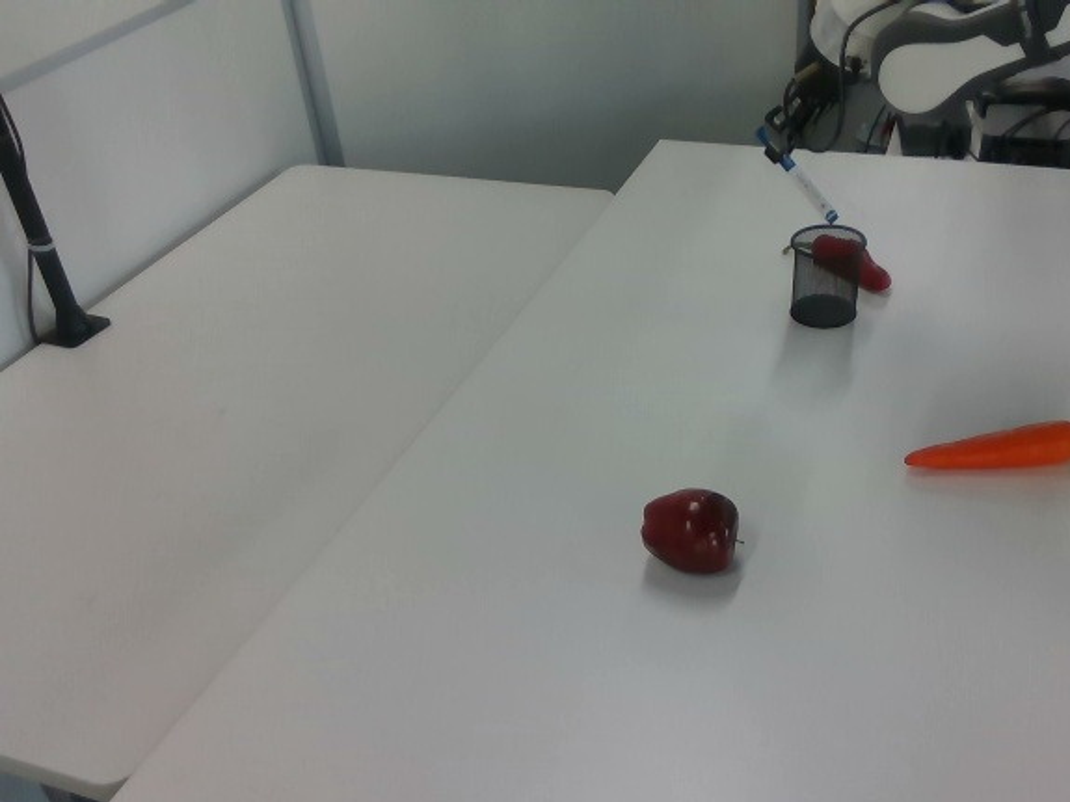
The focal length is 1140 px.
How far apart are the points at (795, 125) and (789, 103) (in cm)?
4.5
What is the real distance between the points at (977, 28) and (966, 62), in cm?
3.0
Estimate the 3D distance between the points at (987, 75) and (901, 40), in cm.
8.3
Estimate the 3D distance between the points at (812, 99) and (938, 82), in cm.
23.6
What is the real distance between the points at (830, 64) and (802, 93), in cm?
5.0
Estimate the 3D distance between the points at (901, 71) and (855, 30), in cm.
12.4
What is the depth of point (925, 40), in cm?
102.1
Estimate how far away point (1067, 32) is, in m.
0.959
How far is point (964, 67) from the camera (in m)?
1.016
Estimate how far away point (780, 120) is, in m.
1.248
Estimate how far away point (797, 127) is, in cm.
129.0
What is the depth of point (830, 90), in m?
1.218
